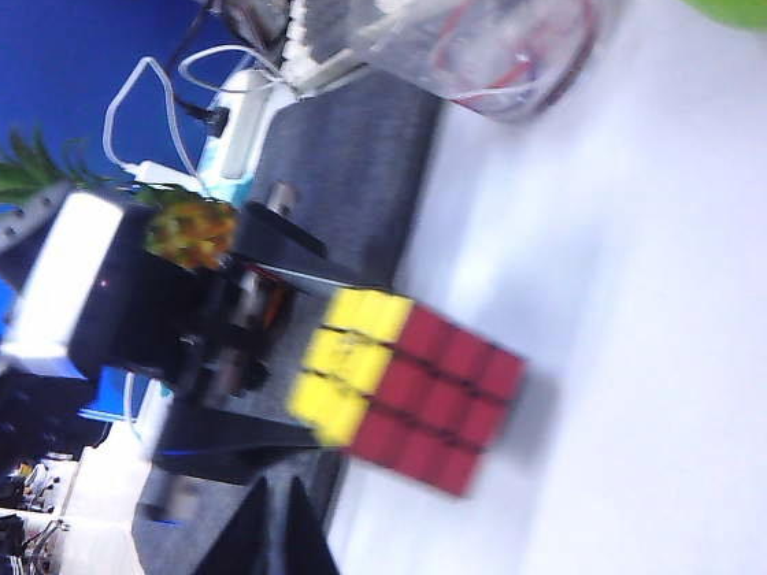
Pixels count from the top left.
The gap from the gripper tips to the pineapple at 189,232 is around 32.2 centimetres.
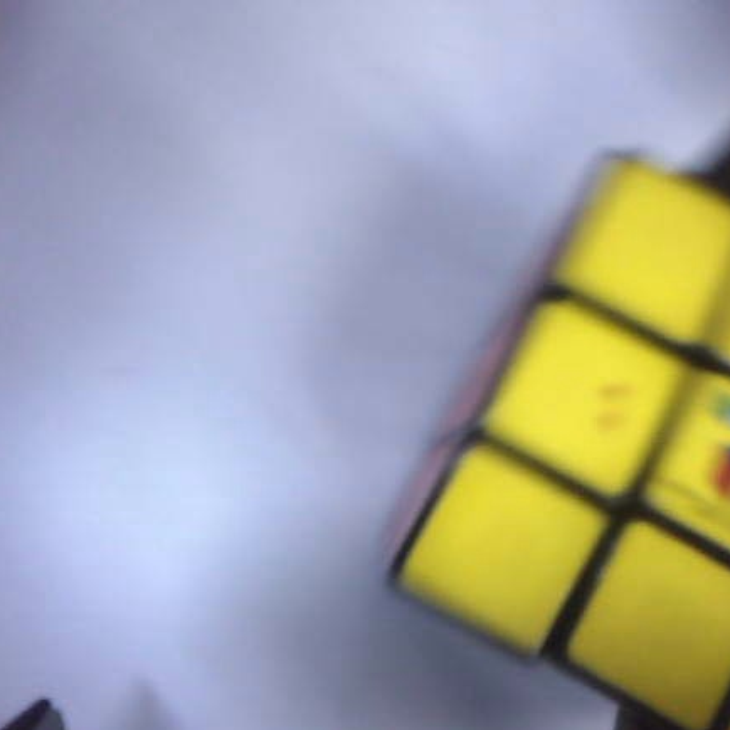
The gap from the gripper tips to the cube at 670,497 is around 4.8 centimetres.
